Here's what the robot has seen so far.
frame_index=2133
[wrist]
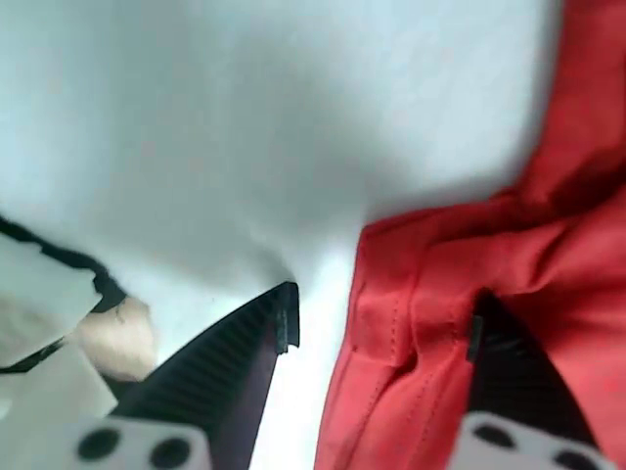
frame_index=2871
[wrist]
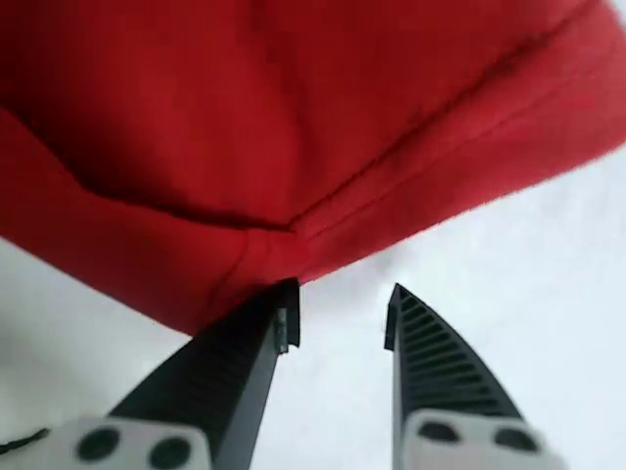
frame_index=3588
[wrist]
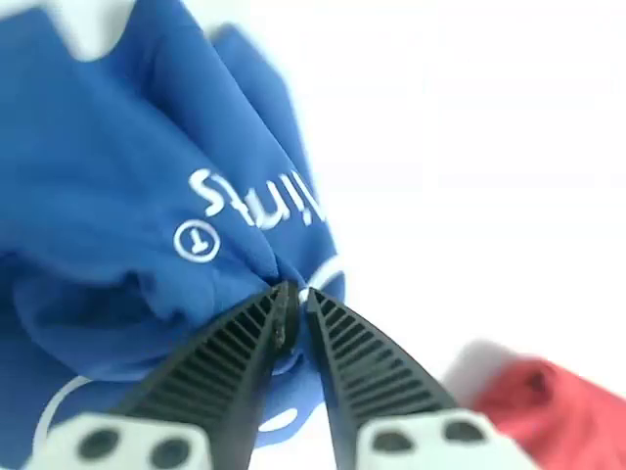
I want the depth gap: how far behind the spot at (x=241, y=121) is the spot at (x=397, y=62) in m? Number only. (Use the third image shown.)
0.038
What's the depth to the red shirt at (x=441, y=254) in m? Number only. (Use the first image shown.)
0.101
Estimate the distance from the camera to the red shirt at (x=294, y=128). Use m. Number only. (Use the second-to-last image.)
0.119
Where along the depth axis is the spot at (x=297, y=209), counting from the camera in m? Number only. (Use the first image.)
0.102
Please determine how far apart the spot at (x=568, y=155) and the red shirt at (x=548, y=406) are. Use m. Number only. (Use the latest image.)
0.109
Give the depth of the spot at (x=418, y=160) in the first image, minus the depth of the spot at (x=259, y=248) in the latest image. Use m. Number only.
-0.048
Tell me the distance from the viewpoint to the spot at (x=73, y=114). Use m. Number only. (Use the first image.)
0.098
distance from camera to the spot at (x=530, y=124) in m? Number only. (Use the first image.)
0.087
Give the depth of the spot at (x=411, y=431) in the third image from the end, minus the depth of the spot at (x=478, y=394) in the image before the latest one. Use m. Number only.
0.036
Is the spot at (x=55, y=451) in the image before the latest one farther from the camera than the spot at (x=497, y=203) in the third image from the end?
no
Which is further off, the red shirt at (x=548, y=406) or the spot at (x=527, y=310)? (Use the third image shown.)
spot at (x=527, y=310)
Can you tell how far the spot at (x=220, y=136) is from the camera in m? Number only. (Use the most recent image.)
0.142
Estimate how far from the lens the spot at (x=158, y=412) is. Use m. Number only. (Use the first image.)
0.083
